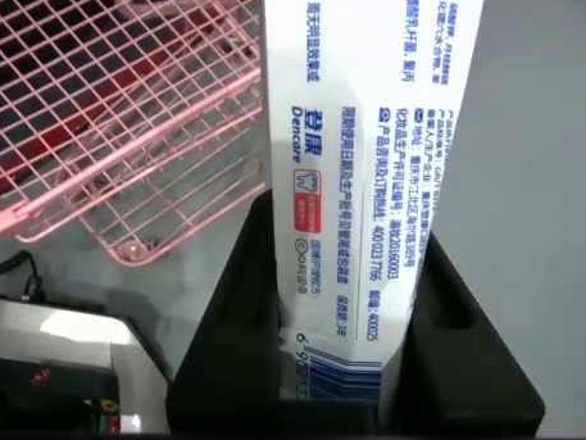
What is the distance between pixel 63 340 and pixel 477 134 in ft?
3.784

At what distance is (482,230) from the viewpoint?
3.852 feet

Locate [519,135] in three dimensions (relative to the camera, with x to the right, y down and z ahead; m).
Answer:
(0.680, -0.253, 1.240)

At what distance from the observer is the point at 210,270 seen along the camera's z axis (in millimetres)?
1017

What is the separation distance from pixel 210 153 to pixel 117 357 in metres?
0.526

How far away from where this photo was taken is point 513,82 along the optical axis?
1.259 m

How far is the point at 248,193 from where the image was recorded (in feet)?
3.476

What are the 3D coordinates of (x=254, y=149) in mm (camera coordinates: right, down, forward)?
(-100, -183, 1090)

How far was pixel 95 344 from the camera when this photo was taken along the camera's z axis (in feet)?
2.440

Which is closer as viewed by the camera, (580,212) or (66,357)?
(66,357)

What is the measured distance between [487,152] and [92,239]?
42.87 inches

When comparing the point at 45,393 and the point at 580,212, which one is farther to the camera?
the point at 580,212

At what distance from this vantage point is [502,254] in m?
1.177

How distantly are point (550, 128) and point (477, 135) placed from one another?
0.259 meters

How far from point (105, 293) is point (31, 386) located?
0.278 m

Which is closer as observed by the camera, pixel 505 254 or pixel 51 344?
pixel 51 344

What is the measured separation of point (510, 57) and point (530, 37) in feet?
0.342

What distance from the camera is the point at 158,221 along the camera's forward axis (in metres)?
1.007

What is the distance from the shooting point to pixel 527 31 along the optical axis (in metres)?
1.292

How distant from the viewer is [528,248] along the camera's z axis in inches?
47.10

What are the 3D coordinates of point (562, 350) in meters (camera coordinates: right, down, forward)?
(0.772, 0.376, 1.186)
